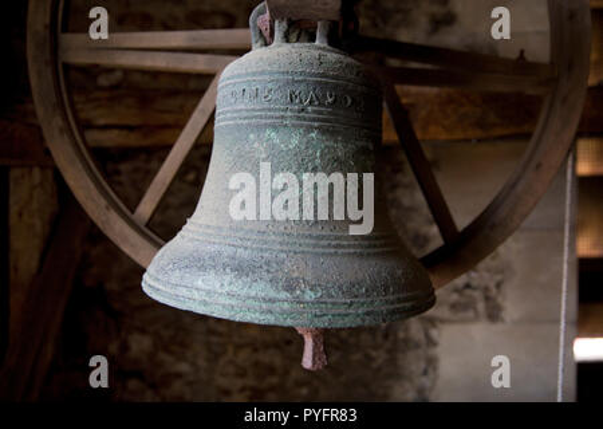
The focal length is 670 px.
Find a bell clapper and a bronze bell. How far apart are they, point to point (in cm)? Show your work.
Bell clapper: pixel (312, 349), depth ≈ 104.9 cm
Bronze bell: pixel (284, 216), depth ≈ 96.9 cm
Offset in the image plane ≈ 21.2 cm
Depth offset = 104.9 − 96.9 = 8.0 cm
Straight-line distance = √(offset in the image plane² + depth offset²) = √(21.2² + 8.0²) = 22.7 cm
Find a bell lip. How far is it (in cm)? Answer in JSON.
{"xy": [295, 317], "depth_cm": 89.9}
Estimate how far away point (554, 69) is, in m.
1.48
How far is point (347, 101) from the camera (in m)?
1.01
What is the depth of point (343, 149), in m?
1.01
